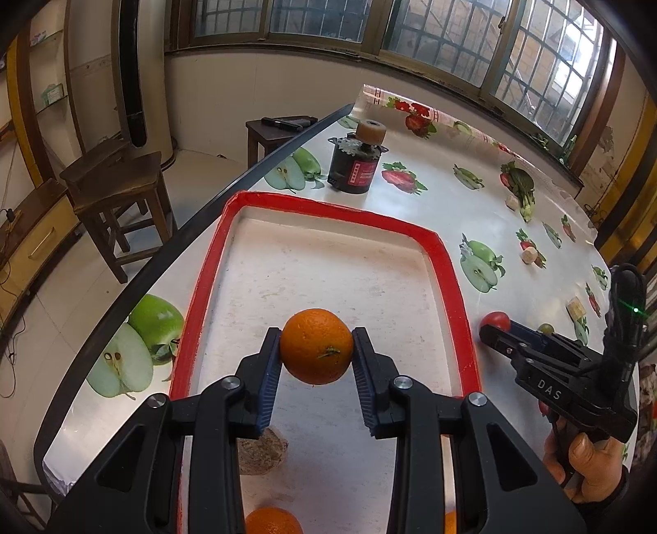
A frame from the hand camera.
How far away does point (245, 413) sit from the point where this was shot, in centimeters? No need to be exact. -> 7 centimeters or so.
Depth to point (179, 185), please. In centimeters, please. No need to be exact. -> The depth is 142 centimeters.
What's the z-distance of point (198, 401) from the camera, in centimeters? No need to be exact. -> 7 centimeters from the camera.
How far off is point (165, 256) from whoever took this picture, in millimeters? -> 191 millimeters.
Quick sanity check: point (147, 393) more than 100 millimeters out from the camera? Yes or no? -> yes
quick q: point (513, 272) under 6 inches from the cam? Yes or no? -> no
